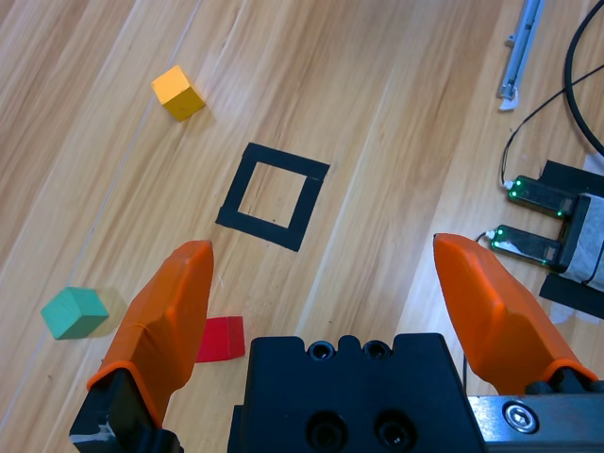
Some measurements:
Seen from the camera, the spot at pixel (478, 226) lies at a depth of 35.9 centimetres.
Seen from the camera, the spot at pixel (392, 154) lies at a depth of 39.4 centimetres.
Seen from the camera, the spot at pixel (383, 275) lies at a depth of 36.8 centimetres.
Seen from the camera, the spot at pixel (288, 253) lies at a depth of 39.4 centimetres.
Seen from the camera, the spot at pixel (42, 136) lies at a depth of 50.7 centimetres.
